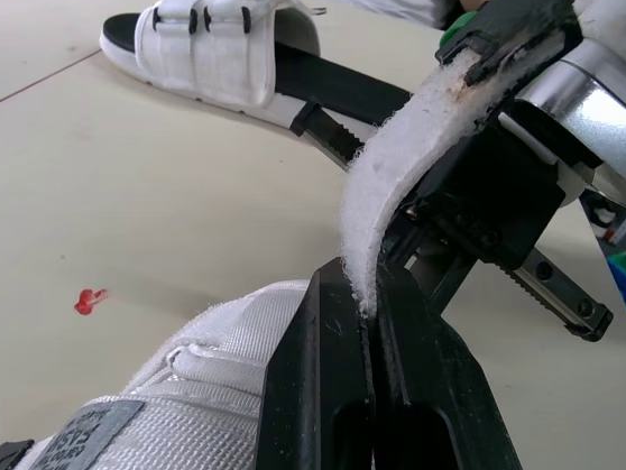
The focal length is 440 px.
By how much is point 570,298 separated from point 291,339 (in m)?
0.111

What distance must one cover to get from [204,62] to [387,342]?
0.284 metres

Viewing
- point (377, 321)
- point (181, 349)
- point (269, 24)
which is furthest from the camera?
point (269, 24)

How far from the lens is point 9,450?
0.420 ft

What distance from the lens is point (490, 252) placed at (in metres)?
0.124

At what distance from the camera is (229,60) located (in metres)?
0.296

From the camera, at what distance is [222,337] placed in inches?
4.16

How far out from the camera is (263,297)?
0.387 ft

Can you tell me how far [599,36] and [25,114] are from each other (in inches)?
11.80

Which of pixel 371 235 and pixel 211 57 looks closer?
pixel 371 235

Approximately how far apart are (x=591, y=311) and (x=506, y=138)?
6.6 cm

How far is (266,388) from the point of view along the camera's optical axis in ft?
0.213

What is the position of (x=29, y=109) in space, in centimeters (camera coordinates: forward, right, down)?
(27.4, -17.7, -7.8)

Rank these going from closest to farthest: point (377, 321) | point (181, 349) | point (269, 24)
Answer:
point (377, 321) → point (181, 349) → point (269, 24)

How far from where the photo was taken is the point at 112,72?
330mm

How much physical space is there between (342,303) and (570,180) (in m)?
0.093

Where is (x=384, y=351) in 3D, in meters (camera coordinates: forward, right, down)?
(0.066, 0.011, 0.017)

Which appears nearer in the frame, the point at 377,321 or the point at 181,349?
the point at 377,321

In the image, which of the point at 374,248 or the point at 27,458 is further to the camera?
the point at 27,458

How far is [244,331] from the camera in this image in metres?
0.106

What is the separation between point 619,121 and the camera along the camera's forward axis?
0.263ft

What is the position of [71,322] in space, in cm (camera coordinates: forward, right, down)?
(17.0, -9.4, 3.4)
